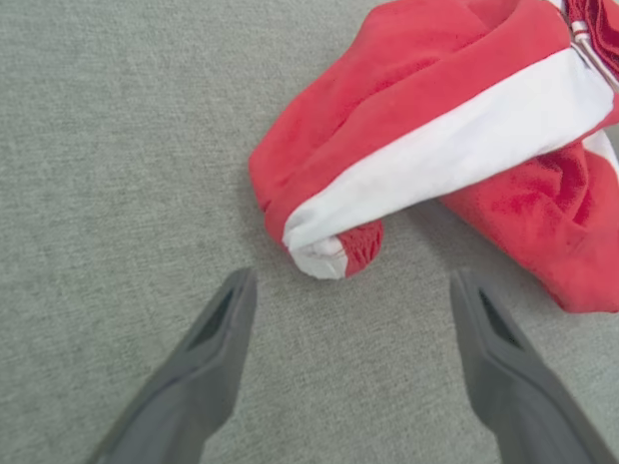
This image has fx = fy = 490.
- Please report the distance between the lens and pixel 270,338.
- 15.3 cm
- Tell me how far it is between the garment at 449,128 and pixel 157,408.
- 12.1 cm
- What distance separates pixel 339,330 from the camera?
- 16.4 cm
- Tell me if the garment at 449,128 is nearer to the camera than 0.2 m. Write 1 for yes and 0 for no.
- 1
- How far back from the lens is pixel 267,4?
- 23.3 cm
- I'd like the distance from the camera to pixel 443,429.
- 16.6 cm
